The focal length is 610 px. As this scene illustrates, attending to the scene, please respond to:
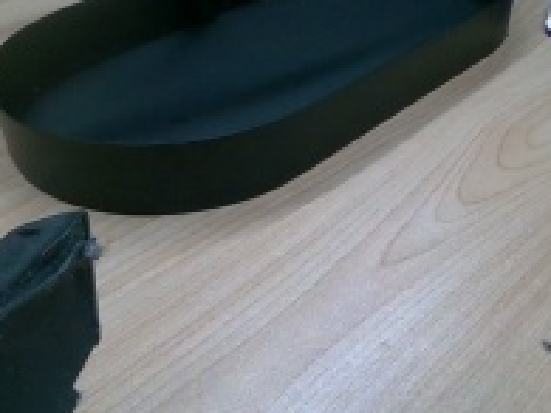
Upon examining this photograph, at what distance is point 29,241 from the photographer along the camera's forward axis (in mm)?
84

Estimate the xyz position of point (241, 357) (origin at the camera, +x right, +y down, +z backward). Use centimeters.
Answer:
(-1.0, 4.5, -18.0)

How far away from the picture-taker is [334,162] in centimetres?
25.4

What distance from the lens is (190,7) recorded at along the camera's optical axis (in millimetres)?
358

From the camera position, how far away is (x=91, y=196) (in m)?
0.230

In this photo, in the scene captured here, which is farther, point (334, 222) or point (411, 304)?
point (334, 222)

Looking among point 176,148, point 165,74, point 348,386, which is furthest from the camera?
point 165,74

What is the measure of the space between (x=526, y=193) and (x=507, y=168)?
0.017 metres

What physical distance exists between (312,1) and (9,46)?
191mm

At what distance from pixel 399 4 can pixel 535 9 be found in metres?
0.080

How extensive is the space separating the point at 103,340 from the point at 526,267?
0.456ft

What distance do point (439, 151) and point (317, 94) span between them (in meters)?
0.069

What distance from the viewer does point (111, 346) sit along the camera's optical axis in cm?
18.4

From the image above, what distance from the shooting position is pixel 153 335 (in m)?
0.187

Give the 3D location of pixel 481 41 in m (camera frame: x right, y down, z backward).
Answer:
(0.104, -0.084, -0.311)

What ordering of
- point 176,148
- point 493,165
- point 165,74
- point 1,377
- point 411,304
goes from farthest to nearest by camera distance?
1. point 165,74
2. point 493,165
3. point 176,148
4. point 411,304
5. point 1,377

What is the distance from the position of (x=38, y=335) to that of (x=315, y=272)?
0.136 meters

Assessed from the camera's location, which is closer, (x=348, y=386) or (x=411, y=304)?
(x=348, y=386)

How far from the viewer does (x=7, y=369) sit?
0.228 feet

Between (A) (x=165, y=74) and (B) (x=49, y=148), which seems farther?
(A) (x=165, y=74)

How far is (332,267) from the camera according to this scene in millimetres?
207

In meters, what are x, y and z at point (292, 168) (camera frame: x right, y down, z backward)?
(0.006, -0.015, -0.242)

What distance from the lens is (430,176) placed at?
0.801 feet
